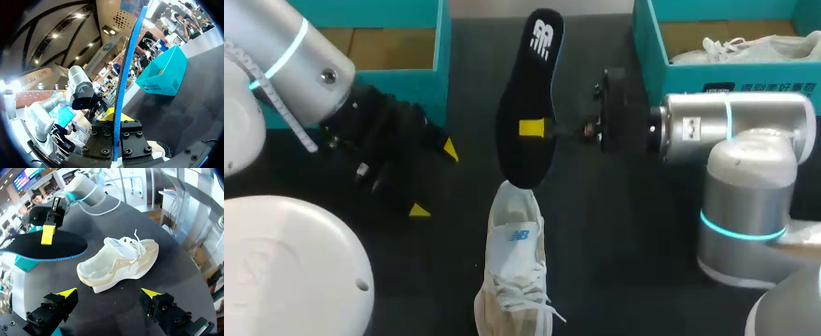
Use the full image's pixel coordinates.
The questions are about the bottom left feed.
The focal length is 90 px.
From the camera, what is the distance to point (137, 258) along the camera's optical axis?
227 mm

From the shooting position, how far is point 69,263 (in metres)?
0.368

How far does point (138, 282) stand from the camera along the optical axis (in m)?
0.272

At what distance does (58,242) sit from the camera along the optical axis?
14.1 centimetres

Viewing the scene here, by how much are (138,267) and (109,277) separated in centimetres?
9.6

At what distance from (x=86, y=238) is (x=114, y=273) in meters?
0.293

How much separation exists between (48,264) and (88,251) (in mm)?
267

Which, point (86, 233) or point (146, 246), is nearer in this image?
point (146, 246)

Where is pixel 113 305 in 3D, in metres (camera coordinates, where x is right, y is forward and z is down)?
(0.006, 0.242, 0.173)

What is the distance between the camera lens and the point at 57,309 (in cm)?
4.9

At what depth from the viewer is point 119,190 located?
8.979ft

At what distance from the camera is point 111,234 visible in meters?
0.427

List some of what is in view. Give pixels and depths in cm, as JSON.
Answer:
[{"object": "shoe", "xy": [119, 263], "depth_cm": 21.4}]

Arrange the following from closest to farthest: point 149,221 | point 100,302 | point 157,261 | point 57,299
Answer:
point 57,299 < point 100,302 < point 157,261 < point 149,221

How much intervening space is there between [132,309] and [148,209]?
2040 mm

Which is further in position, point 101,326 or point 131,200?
point 131,200

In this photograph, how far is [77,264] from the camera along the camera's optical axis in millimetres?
358

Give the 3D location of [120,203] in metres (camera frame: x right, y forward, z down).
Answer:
(0.073, 0.615, -0.387)
